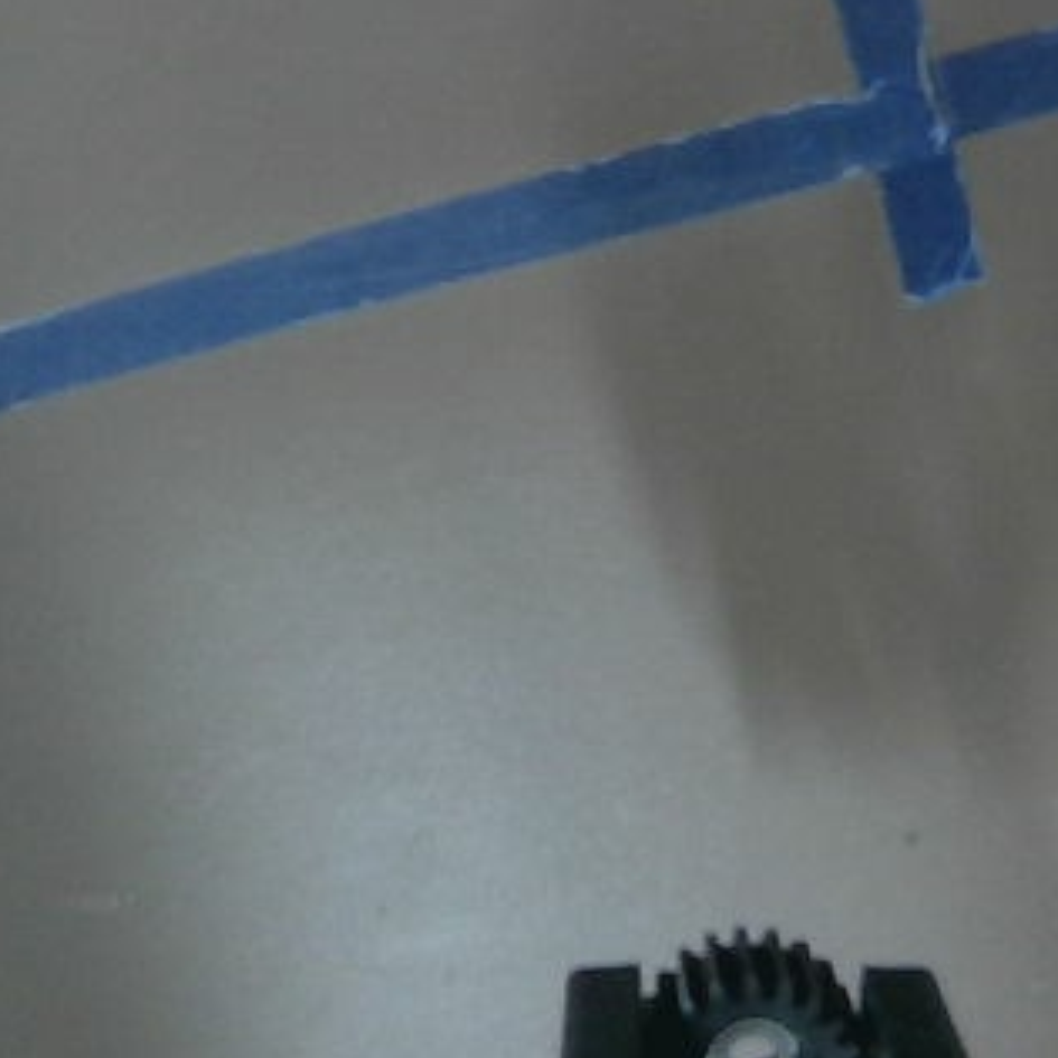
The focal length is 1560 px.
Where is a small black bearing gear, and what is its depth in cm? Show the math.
Location: (750, 1026)
Edge pixels: (646, 1054), (861, 1054)
Apparent size = 861 - 646 = 215 px
Physical size ≈ 1.9 cm
Depth = focal length × physical size / apparent size = 1560 × 1.9 / 215 = 13.8 cm
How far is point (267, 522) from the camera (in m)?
0.203
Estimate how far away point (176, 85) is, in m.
0.195
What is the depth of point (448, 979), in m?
0.212
